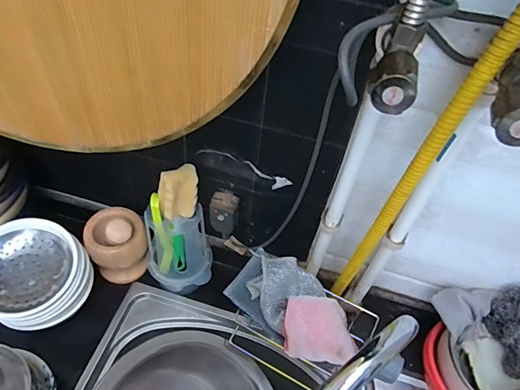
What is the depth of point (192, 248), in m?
0.64
